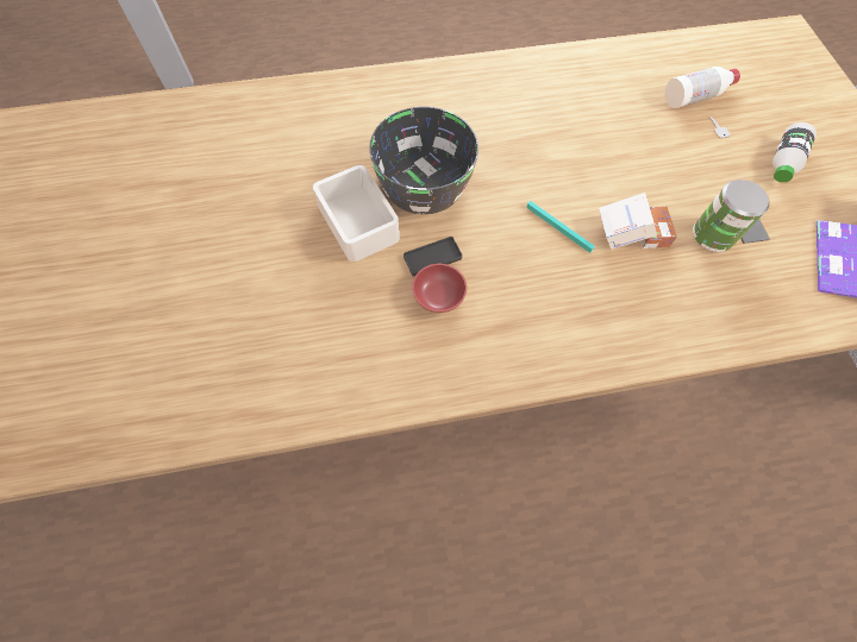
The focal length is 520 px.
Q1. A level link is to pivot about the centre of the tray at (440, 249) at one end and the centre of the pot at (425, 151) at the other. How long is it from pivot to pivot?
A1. 16.7 cm

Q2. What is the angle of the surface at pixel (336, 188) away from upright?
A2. 0 degrees

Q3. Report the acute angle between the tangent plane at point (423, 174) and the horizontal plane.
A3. 0 degrees

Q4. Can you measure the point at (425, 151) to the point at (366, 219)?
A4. 19.5 cm

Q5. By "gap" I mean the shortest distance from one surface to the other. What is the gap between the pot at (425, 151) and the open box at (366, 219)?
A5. 0.8 cm

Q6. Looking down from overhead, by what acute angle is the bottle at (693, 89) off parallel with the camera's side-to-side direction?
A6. 21 degrees

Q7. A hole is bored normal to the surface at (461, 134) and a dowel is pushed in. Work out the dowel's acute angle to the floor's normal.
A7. 81 degrees

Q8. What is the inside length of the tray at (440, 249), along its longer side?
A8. 9.1 cm

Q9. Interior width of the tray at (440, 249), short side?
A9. 4.3 cm

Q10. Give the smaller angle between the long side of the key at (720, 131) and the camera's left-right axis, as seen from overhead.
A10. 74 degrees

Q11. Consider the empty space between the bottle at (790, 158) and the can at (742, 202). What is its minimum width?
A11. 14.1 cm

